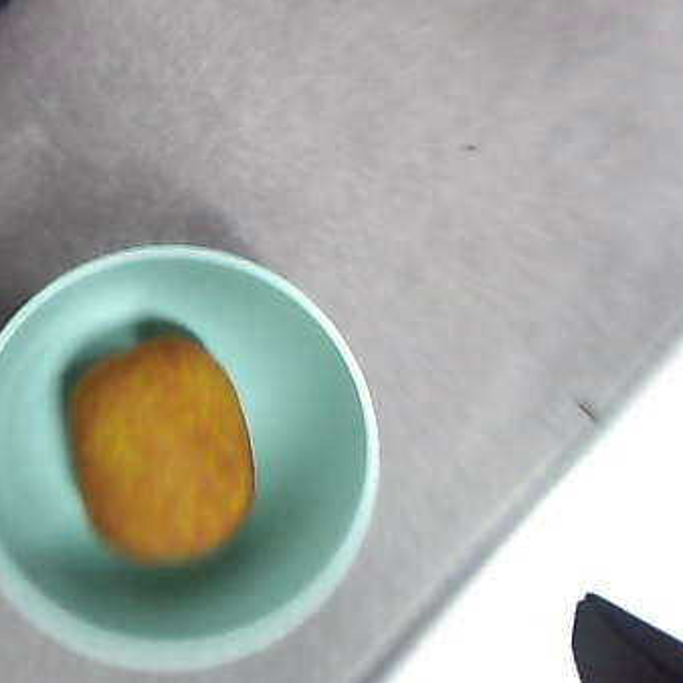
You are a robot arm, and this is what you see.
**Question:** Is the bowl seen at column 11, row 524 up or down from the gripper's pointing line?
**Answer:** Down

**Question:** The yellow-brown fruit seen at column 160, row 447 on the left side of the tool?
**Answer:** Yes

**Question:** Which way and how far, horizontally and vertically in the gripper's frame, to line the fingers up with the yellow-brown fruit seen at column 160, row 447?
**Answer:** 2.4 centimetres to the left / 3.7 centimetres down

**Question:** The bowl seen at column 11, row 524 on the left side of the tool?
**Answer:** Yes

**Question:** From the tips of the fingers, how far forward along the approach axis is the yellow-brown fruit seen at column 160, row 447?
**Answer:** 14.6 centimetres

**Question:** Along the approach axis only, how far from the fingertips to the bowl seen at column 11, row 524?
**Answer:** 13.6 centimetres

